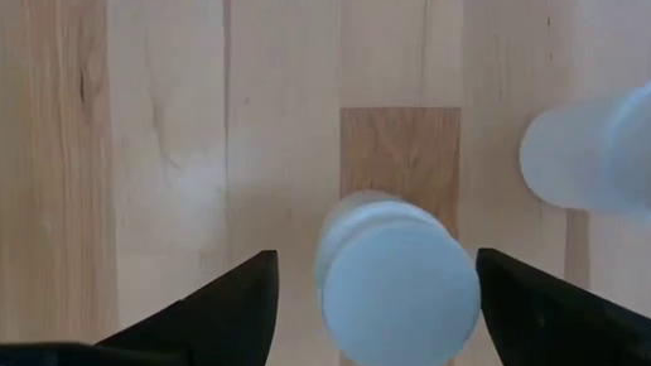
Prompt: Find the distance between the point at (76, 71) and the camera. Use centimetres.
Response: 15.8cm.

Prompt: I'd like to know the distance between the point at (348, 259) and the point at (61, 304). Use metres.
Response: 0.135m.

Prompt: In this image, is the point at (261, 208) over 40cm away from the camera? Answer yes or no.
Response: No.

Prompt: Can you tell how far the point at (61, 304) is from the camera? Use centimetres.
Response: 16.2cm.

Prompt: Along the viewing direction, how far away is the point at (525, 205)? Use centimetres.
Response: 15.7cm.

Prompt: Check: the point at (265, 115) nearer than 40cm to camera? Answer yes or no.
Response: Yes.

